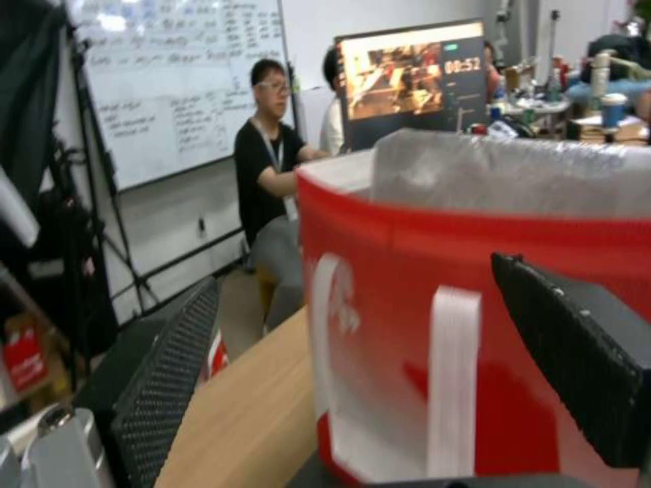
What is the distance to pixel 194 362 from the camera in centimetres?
10.0

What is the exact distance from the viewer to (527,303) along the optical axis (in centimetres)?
10.0

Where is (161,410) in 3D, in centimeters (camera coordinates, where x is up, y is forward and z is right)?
(-3.0, 8.3, -4.1)

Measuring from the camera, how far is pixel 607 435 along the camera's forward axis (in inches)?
2.89

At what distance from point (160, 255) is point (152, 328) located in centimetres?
239.2

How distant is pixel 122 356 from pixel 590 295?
12.0 cm

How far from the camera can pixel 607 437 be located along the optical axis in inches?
2.89

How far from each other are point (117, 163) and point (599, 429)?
2371 millimetres

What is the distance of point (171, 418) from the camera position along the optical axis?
87 mm

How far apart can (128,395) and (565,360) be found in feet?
0.348

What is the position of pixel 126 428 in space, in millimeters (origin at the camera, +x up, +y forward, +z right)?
(-28, 69, -42)

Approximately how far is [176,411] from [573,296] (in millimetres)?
108

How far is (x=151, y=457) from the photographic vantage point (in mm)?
79

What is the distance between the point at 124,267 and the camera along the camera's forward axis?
208.1 centimetres

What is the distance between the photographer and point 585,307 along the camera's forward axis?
82 mm

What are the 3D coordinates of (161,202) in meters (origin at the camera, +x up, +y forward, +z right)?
(0.231, 2.237, -1.102)

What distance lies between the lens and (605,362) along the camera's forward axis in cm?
7.3
